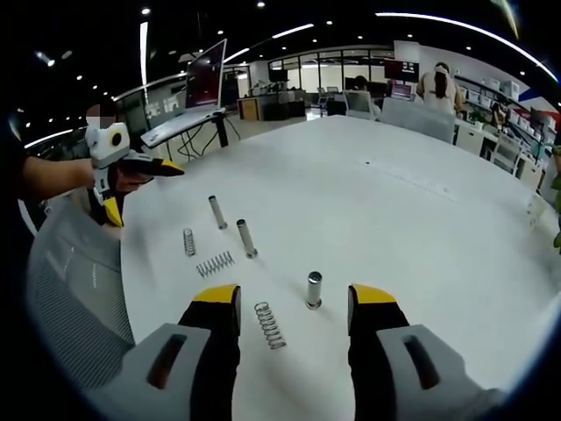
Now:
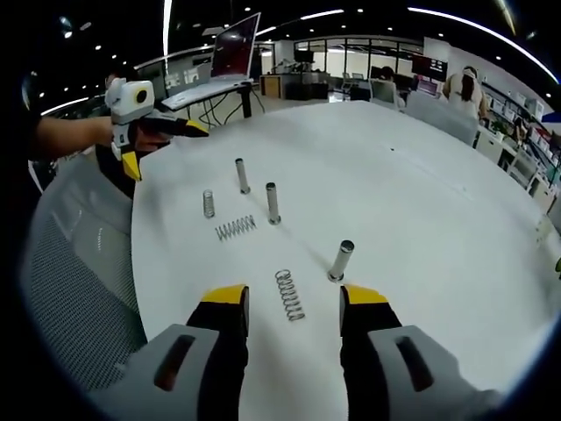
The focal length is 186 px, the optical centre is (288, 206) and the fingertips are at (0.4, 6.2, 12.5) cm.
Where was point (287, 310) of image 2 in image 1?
[268, 340]
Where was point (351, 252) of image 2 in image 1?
[319, 282]
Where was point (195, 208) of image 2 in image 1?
[177, 246]
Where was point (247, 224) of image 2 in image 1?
[226, 259]
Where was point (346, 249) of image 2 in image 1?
[315, 280]
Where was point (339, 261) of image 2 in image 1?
[312, 292]
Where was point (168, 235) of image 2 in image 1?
[155, 275]
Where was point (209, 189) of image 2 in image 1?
[188, 228]
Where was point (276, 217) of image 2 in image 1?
[252, 250]
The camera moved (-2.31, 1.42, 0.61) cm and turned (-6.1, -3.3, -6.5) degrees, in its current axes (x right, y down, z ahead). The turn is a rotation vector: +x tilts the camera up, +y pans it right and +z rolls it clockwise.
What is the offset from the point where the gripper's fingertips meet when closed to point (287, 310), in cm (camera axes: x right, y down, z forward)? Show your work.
Match in image 1: (268, 340)
Lens distortion: too large to triangulate
Depth ≈ 15.6 cm
Right of the camera ≈ -0.1 cm
Down from the camera ≈ 9.8 cm
Offset = (right, down, depth) − fingertips = (-0.1, 9.8, 15.6) − (0.4, 6.2, 12.5) = (-0.5, 3.6, 3.1) cm
Would the fingertips close on that exact spot? no
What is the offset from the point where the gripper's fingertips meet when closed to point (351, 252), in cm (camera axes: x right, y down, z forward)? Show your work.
Match in image 1: (319, 282)
Lens distortion: small
Without the rotation = (319, 282) rotated by (6.1, 3.3, 6.5) degrees = (321, 264)
Shift in x = 321 − 351 = -30 px
Pixels from centre = 321 − 288 = 33 px
Depth = (focal length × move right − pixels from centre × move ahead) / shift = (186 × (-2.31) − 33 × 0.61) / (-30) = (-429.66 − 20.13) / (-30) = -449.79 / (-30) = 15.0 cm
Right of the camera ≈ 5.4 cm
Down from the camera ≈ 3.9 cm
Offset = (right, down, depth) − fingertips = (5.4, 3.9, 15.0) − (0.4, 6.2, 12.5) = (5.0, -2.3, 2.5) cm
Would the fingertips close on that exact spot? no
